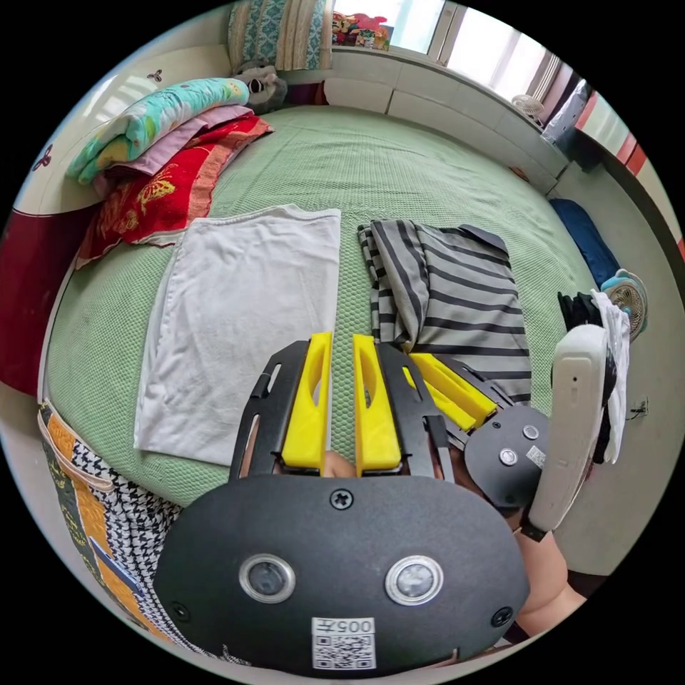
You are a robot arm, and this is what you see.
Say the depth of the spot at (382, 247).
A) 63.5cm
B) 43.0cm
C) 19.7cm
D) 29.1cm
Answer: D
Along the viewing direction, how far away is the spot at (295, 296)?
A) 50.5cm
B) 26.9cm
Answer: B
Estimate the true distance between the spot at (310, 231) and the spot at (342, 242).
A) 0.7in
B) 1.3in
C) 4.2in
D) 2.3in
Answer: D
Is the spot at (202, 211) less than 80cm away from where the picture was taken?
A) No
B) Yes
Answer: B
